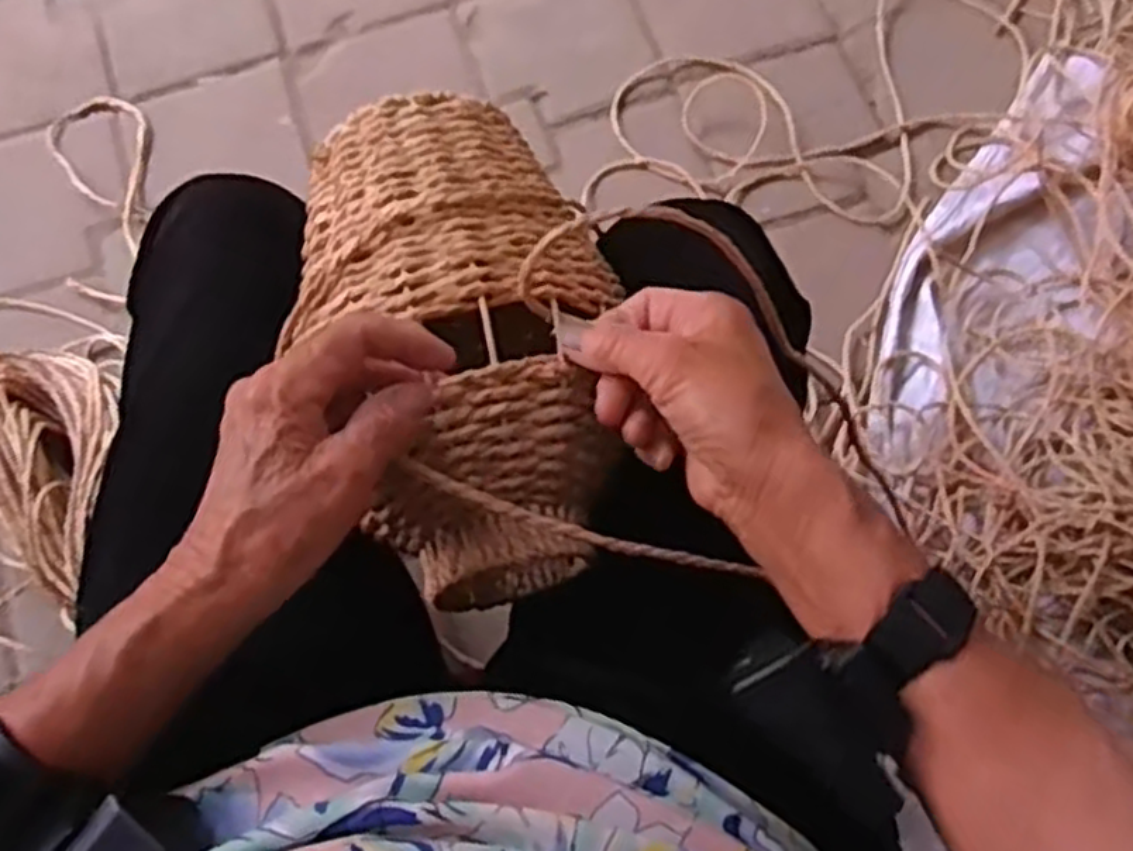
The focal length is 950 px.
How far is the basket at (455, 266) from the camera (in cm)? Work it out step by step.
Edges: (352, 113), (579, 573)
Physical size ~ 25.5 cm
Size in the image = sqrt((579 - 352)**2 + (573 - 113)**2) = 513 px
Depth = focal length * physical size / size in the image = 950 * 25.5 / 513 = 47.2 cm
